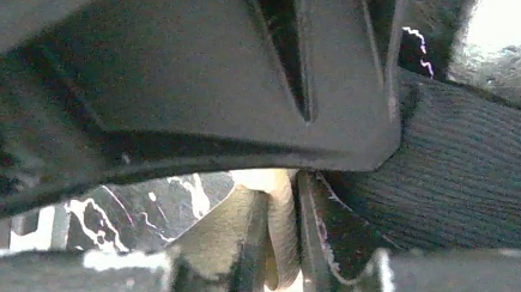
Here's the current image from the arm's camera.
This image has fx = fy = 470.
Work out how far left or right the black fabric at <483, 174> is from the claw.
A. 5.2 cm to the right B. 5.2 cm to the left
A
